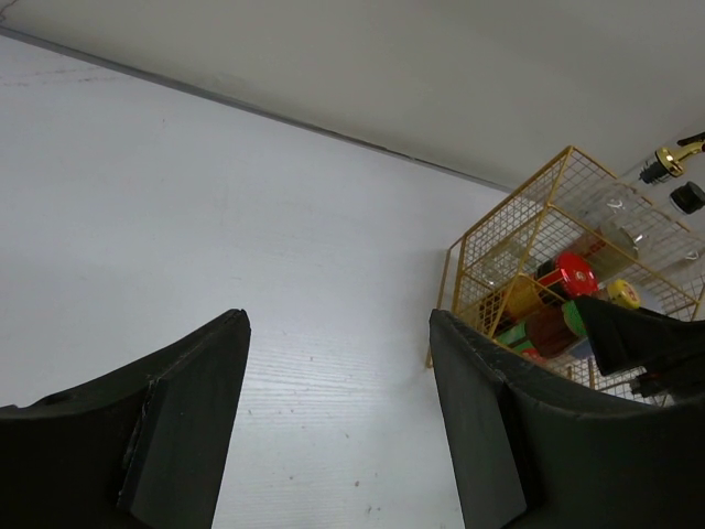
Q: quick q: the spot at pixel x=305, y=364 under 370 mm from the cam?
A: No.
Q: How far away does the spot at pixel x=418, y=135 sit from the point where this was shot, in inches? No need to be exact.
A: Somewhere near 28 in.
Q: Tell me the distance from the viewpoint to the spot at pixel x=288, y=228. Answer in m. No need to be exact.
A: Around 0.55 m.
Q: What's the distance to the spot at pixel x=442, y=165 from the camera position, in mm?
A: Close to 795 mm.
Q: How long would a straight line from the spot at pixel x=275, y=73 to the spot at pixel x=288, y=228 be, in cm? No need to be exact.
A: roughly 23 cm
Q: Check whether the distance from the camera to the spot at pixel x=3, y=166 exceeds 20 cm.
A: Yes.
